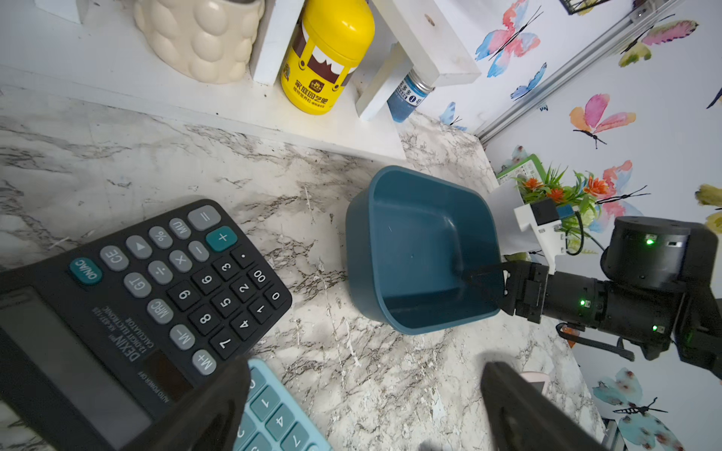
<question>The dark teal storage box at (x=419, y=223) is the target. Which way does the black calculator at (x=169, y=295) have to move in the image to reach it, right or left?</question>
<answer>Right</answer>
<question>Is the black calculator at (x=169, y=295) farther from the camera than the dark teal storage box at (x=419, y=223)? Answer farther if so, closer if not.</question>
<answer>Closer</answer>
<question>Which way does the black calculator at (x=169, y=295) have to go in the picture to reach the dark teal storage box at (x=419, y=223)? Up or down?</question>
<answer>Up</answer>
